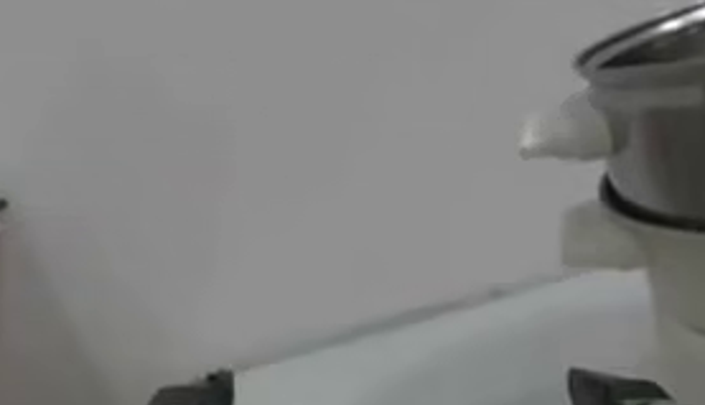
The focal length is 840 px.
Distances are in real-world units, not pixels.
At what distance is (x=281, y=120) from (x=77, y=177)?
199mm

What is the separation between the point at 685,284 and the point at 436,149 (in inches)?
15.10

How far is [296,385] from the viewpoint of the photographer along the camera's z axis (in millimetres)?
705

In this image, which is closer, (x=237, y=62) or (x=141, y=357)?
(x=237, y=62)

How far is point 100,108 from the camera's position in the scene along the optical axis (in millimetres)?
758

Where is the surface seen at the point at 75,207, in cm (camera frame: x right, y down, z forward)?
(-25.8, 0.5, 78.1)

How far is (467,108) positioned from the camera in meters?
0.732

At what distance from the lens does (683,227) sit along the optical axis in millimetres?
357

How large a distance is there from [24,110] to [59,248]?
0.132 m

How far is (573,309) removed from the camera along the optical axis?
68.3cm

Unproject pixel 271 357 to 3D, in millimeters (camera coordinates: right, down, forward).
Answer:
(-77, 147, 799)

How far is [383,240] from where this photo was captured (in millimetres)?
765

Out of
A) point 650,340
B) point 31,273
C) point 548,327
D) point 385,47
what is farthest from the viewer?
point 31,273

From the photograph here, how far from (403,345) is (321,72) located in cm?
24.6

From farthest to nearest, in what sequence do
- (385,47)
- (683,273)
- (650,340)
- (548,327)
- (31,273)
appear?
(31,273)
(385,47)
(548,327)
(650,340)
(683,273)

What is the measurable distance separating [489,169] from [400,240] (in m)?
0.103

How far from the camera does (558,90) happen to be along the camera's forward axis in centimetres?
72.4

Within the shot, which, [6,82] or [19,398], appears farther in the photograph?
[19,398]

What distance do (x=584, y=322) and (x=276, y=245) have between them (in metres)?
0.284

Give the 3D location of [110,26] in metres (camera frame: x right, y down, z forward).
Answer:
(-0.215, -0.156, 0.741)

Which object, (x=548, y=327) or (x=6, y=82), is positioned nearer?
(x=548, y=327)

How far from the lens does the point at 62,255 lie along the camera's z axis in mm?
792

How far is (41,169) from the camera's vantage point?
77.5 centimetres
